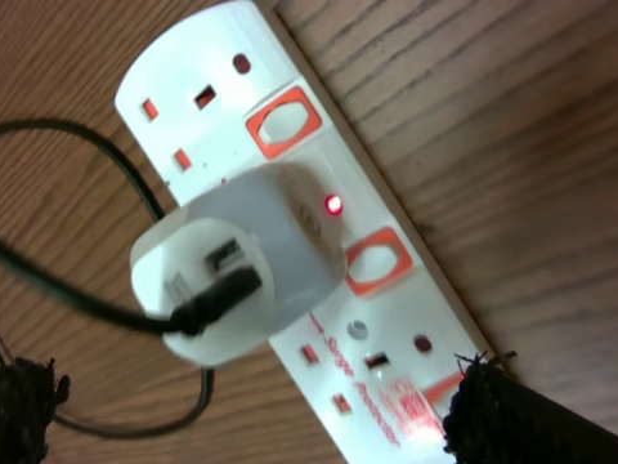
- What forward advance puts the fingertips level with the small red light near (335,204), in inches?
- Around 2.2 inches forward.
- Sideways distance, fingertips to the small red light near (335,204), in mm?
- Something like 25 millimetres to the right.
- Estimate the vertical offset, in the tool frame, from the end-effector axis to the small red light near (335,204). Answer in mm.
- It's 22 millimetres up in the gripper's frame.
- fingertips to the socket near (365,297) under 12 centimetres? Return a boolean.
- True
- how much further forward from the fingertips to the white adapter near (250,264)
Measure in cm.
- That'd be 2.8 centimetres.
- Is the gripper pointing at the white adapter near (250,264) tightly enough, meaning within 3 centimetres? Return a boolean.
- True
